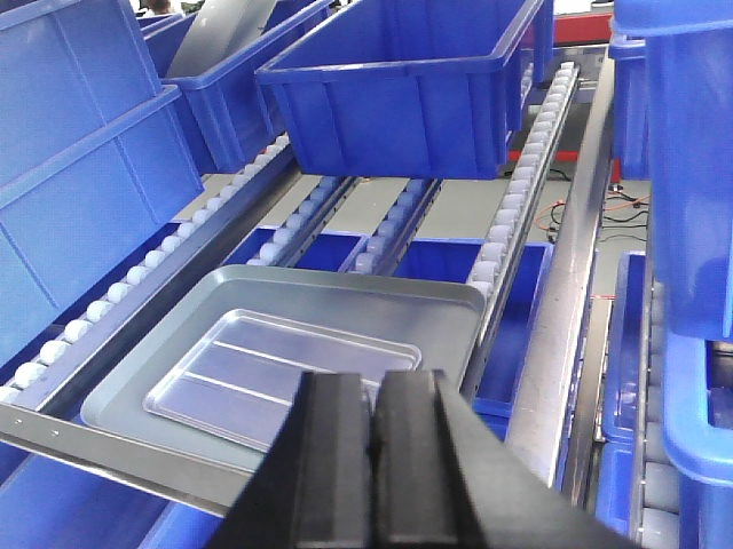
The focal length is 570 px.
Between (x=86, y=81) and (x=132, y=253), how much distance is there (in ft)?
0.821

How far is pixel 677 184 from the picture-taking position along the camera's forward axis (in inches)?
10.32

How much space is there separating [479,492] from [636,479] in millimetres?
434

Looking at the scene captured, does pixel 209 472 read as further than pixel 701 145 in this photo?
Yes

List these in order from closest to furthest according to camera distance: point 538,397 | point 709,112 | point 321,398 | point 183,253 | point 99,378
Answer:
point 321,398 < point 709,112 < point 538,397 < point 99,378 < point 183,253

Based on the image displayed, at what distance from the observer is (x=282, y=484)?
8.0 centimetres

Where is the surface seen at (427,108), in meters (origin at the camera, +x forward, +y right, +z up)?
(0.767, 0.084, 0.201)

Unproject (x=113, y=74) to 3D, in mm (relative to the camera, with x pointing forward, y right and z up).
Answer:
(753, -333, 240)

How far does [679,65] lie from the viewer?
238mm

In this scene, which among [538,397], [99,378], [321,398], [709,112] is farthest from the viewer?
[99,378]

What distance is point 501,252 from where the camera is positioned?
0.655 m

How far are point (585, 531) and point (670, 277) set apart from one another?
25.7 centimetres

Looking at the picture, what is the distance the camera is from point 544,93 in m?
1.071

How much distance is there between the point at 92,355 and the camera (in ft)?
2.062

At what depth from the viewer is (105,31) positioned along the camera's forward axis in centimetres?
73.3

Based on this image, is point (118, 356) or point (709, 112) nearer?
point (709, 112)

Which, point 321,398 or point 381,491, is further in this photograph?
point 321,398

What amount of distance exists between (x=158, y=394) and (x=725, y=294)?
1.632ft

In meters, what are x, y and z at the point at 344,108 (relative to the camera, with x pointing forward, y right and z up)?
(0.818, -0.032, 0.215)

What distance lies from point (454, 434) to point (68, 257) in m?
0.748

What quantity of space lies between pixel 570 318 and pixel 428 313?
0.141 m

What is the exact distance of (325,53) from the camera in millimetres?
914

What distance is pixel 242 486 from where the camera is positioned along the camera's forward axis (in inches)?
17.80
